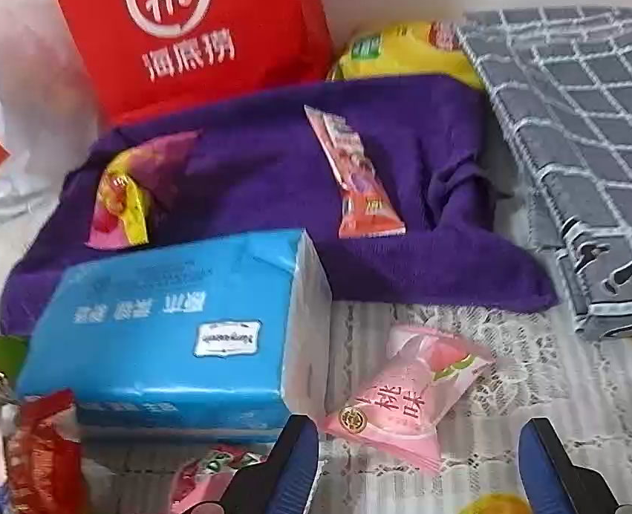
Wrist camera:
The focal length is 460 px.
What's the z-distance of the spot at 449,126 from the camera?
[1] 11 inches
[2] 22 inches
1
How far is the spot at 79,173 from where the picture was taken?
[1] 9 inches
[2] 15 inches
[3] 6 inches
2
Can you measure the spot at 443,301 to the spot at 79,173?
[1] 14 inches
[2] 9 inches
1
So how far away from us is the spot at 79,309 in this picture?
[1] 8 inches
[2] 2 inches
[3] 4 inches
1
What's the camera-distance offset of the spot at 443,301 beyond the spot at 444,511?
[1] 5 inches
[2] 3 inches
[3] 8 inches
2
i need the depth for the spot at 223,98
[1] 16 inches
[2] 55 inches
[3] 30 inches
1
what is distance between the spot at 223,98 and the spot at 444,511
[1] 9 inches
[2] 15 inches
2
